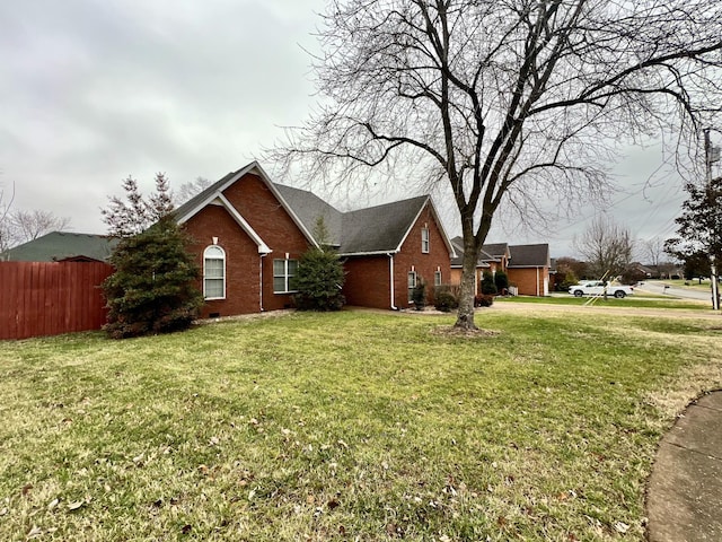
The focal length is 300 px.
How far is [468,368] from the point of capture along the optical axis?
6.10m

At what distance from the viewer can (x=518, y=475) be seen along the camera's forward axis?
282 centimetres

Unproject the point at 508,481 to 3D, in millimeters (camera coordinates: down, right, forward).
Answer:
(1916, 1340, 2742)

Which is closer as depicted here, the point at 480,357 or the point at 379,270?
the point at 480,357

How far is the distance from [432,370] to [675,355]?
611cm

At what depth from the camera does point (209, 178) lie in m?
33.4

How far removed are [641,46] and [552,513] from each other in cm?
855

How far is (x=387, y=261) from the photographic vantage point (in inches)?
646

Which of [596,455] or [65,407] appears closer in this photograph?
[596,455]

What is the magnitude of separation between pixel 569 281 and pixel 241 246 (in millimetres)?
39858

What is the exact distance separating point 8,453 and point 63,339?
7.40 m

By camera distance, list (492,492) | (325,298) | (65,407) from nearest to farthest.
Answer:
(492,492)
(65,407)
(325,298)

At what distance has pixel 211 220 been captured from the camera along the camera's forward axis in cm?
1217

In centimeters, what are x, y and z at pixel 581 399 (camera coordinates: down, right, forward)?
(196, 337, 460)

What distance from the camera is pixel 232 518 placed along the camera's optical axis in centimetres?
230

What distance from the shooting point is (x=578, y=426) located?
12.3 feet

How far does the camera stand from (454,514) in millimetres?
2357

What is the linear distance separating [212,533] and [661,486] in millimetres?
3793

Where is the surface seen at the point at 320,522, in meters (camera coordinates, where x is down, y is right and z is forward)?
(1.90, -0.30, 2.28)

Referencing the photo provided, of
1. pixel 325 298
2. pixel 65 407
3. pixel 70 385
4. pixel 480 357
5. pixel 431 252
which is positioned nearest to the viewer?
pixel 65 407

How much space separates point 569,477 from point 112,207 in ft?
39.7

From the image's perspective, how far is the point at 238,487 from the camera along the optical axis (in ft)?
8.64

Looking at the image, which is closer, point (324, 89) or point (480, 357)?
point (480, 357)
